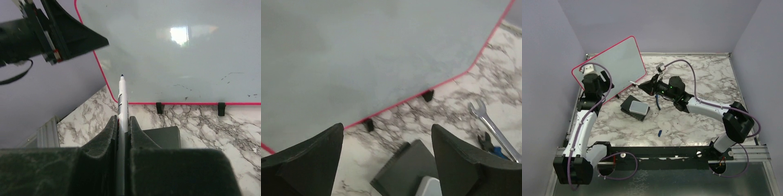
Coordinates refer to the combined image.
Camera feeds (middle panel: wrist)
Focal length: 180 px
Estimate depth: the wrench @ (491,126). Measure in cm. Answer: 41.8 centimetres
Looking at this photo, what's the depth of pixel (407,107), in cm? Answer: 38.3 centimetres
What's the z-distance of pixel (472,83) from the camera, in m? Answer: 0.443 metres
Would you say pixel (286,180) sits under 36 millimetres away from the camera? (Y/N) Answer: N
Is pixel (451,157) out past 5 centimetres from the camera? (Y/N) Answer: Y
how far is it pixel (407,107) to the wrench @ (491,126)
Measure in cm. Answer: 21.0 centimetres
